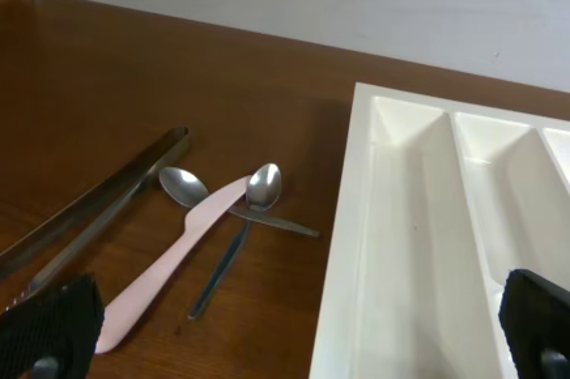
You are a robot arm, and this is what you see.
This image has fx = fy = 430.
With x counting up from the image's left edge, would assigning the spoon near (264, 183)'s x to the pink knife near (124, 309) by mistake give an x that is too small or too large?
Too large.

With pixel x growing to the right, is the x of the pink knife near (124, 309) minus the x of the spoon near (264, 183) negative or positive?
Negative.

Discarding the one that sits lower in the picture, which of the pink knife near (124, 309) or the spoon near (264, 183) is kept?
The spoon.

